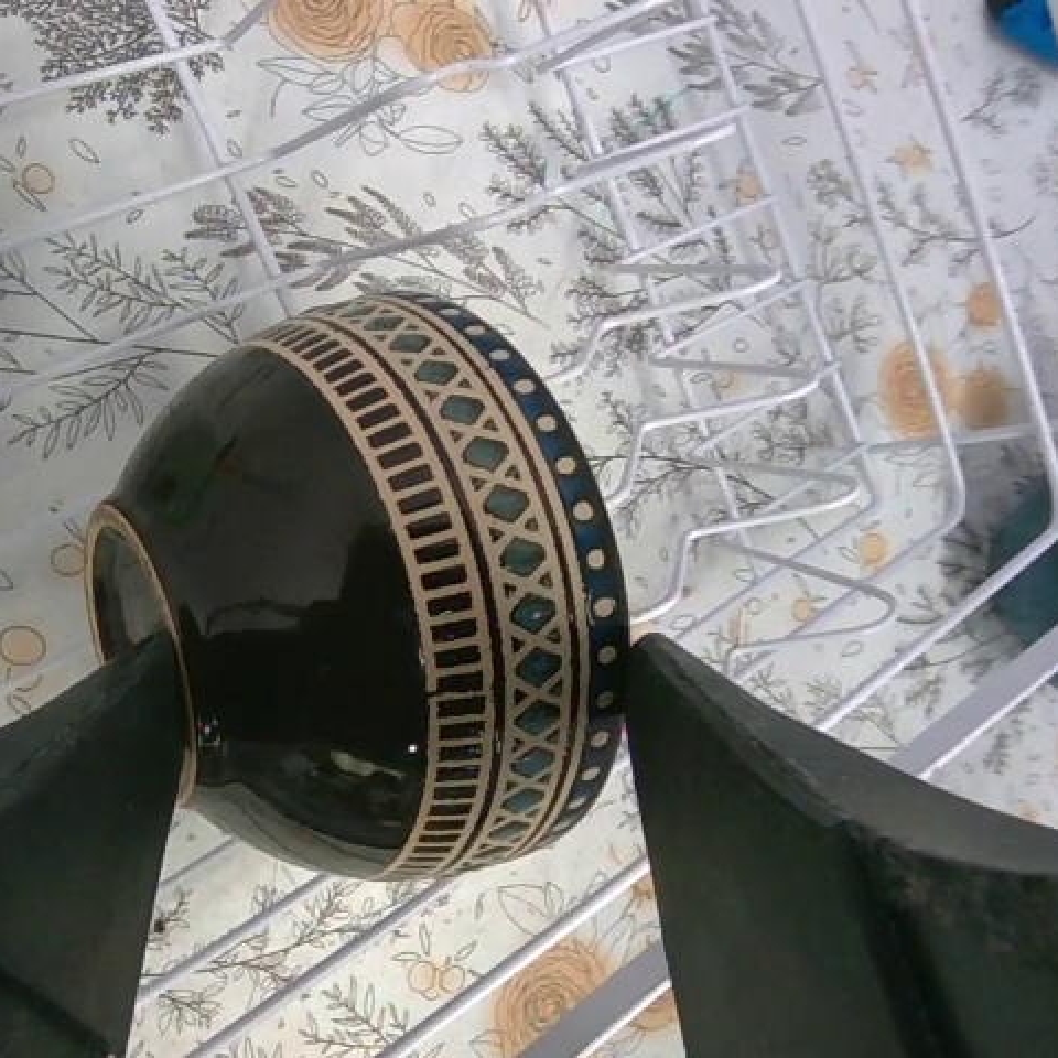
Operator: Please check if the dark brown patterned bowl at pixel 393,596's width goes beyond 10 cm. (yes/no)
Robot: No.
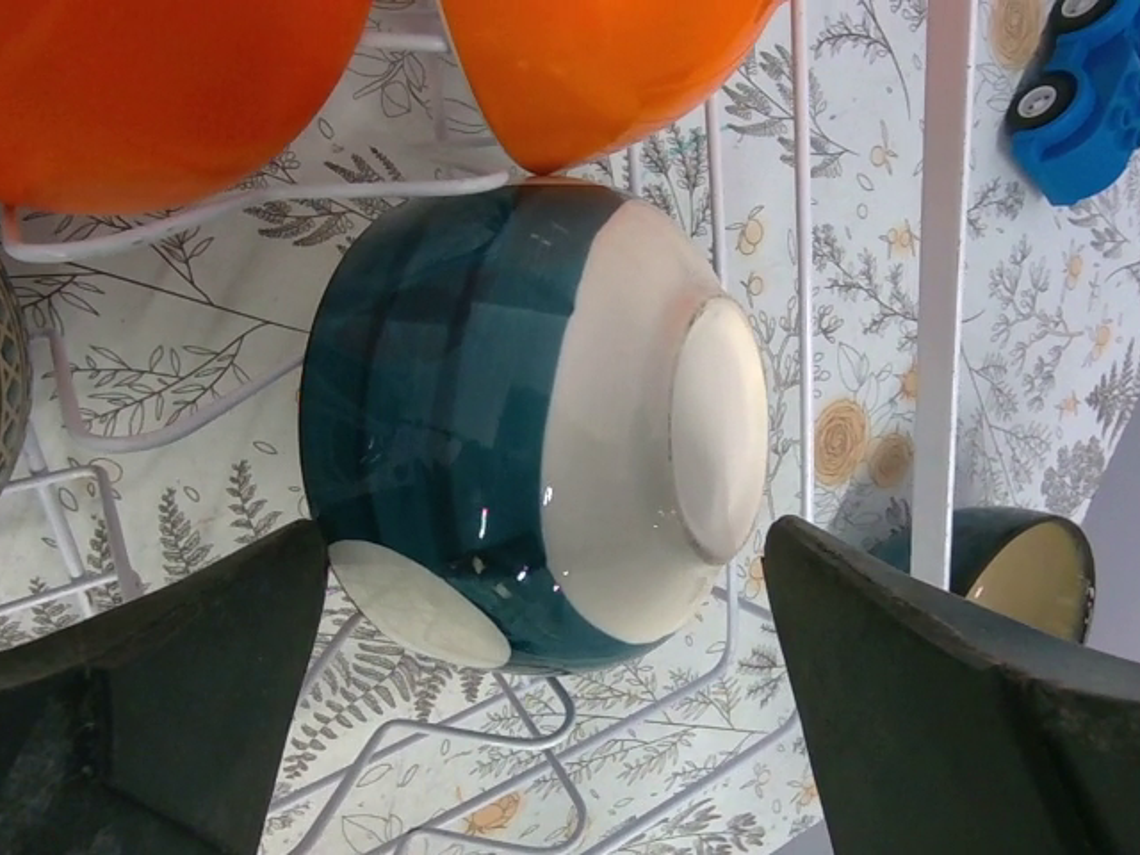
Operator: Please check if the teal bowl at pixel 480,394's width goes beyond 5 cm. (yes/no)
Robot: Yes.
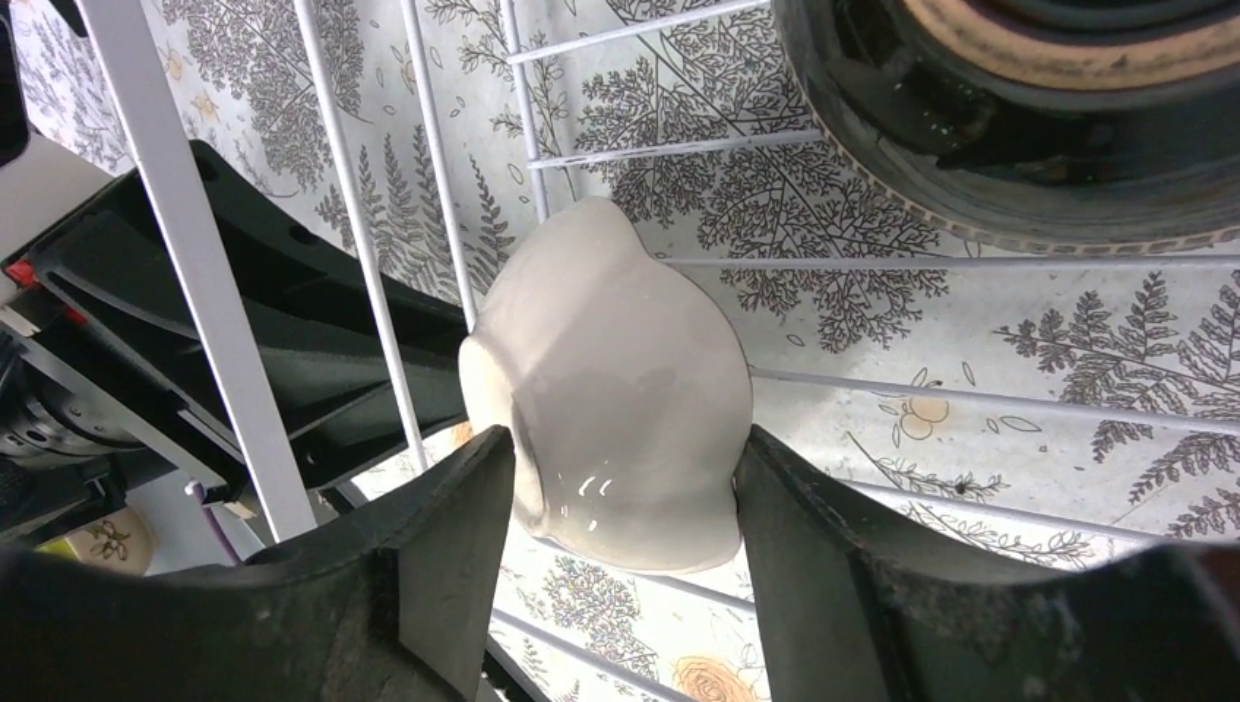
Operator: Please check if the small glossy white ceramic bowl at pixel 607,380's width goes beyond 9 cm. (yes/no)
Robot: No.
